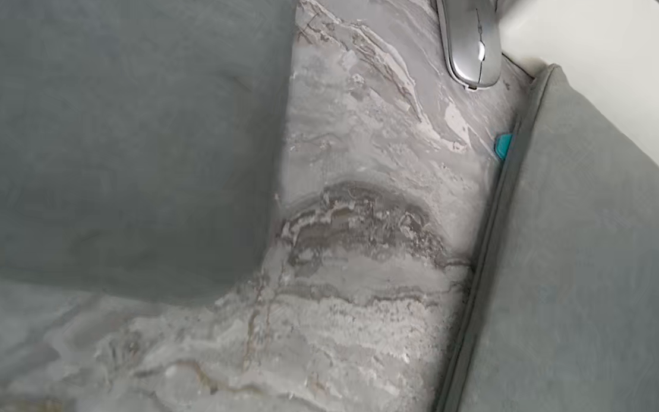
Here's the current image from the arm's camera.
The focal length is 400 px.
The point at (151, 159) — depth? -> 21.0 cm.
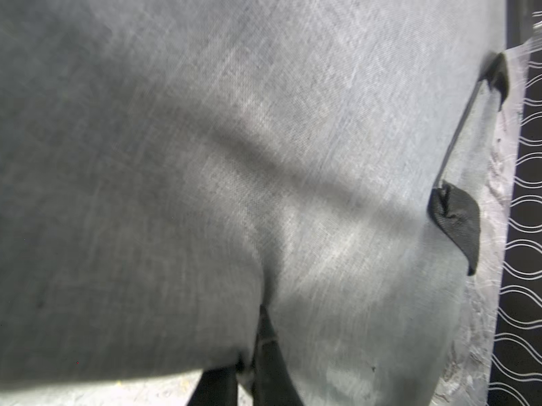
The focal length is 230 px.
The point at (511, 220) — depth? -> 51.6 cm.
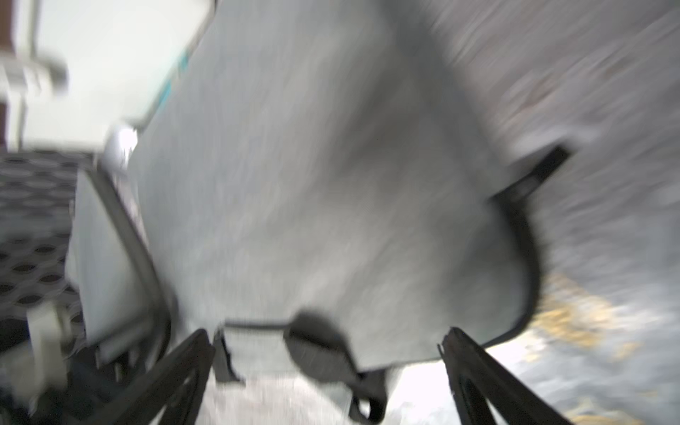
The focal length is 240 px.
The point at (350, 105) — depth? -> 15.9 cm.
